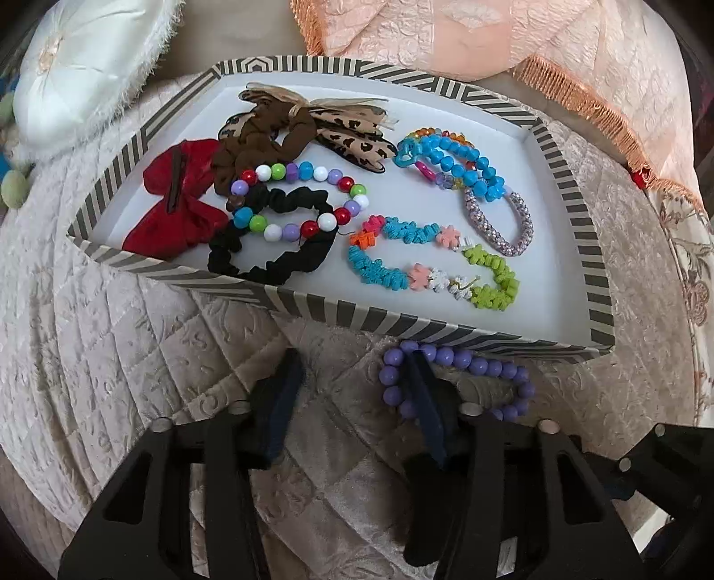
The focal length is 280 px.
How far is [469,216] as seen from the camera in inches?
6.34

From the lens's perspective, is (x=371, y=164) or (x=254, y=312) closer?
(x=254, y=312)

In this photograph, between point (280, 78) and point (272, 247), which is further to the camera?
point (280, 78)

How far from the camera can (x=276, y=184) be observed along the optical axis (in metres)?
0.156

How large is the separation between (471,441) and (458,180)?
0.500 feet

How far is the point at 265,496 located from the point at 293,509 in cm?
1.4

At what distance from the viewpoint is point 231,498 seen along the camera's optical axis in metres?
0.044

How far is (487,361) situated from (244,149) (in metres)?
0.179

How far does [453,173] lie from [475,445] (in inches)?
6.12

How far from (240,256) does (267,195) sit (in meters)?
0.035

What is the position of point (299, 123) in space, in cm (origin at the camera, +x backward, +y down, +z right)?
(-15.3, -11.1, -3.5)

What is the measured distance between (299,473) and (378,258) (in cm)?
11.0

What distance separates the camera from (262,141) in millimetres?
148

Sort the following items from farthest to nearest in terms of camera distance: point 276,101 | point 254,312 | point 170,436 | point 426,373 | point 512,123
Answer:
point 512,123, point 276,101, point 254,312, point 426,373, point 170,436

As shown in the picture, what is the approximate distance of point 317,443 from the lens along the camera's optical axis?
0.107m

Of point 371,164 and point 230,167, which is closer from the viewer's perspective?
point 230,167

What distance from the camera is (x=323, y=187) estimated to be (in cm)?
15.9

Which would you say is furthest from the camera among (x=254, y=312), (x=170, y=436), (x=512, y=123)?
(x=512, y=123)

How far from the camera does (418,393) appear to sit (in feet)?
0.318

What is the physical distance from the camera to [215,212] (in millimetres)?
137

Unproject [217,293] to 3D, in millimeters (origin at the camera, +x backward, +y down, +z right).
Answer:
(-119, 0, -64)

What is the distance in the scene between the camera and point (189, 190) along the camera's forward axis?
0.451 feet

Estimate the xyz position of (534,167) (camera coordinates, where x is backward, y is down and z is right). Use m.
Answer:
(-0.191, -0.114, 0.164)
